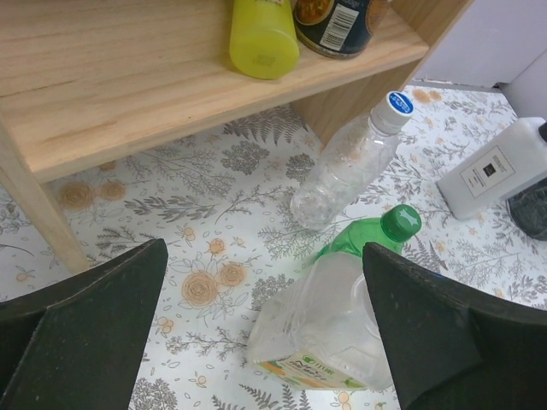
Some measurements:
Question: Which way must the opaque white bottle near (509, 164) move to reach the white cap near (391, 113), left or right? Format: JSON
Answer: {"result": "left"}

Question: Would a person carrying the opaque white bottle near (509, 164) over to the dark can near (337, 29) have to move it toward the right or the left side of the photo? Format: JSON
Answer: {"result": "left"}

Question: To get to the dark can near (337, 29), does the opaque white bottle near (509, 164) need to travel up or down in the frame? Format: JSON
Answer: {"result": "up"}

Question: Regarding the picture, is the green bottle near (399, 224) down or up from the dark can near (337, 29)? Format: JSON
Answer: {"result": "down"}

